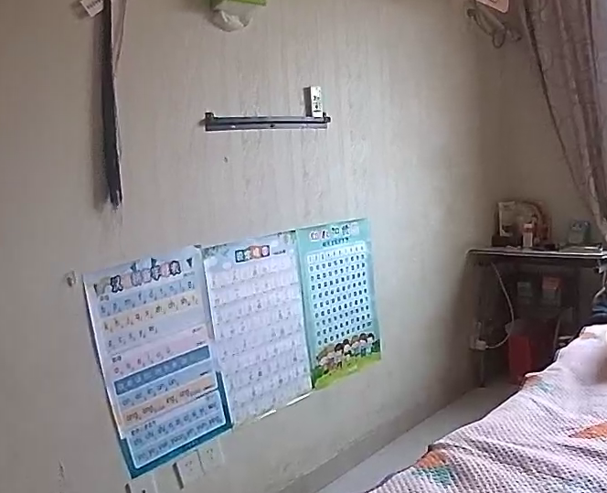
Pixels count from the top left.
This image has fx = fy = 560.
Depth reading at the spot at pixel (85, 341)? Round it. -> 5 feet.
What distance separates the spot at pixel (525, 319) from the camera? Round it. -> 9 feet.
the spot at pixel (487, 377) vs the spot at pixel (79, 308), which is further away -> The spot at pixel (487, 377).
